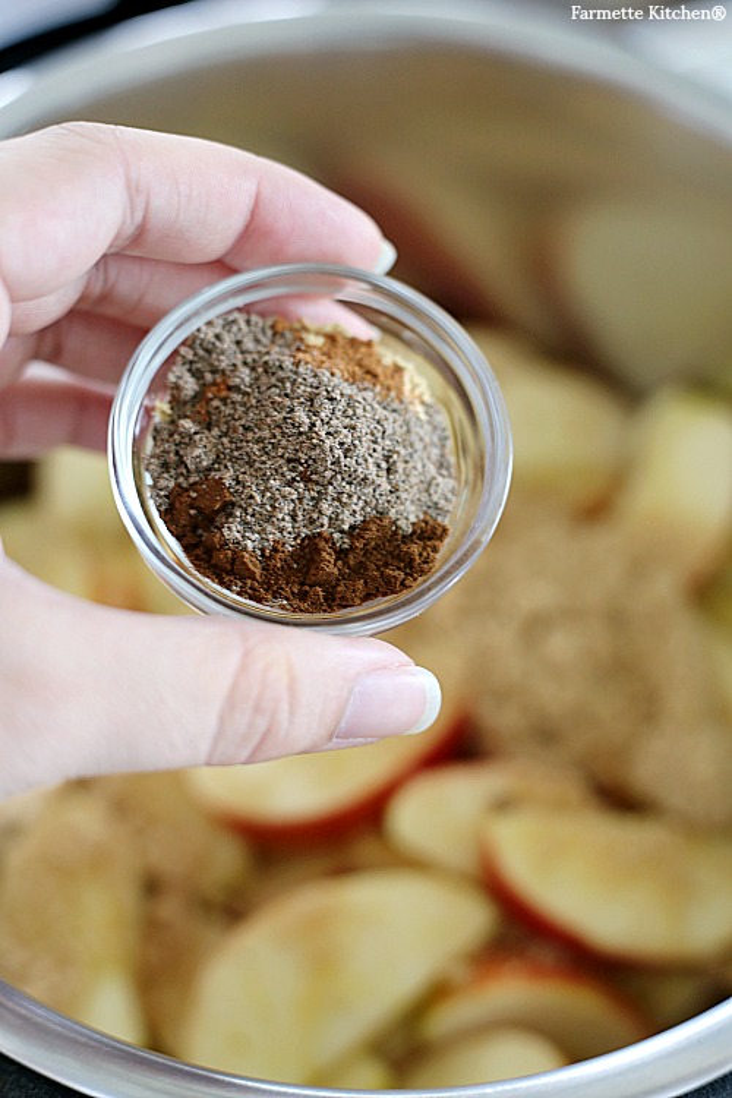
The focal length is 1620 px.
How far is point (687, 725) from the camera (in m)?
0.334
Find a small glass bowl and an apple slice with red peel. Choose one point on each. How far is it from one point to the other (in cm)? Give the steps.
Small glass bowl: pixel (382, 316), depth ≈ 26.8 cm
Apple slice with red peel: pixel (331, 971), depth ≈ 30.0 cm
Difference in the image plane ≈ 11.7 cm
Depth difference = 30.0 − 26.8 = 3.2 cm
Straight-line distance = √(difference in the image plane² + depth difference²) = √(11.7² + 3.2²) = 12.1 cm
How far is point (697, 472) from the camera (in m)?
0.354
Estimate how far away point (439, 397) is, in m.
0.261
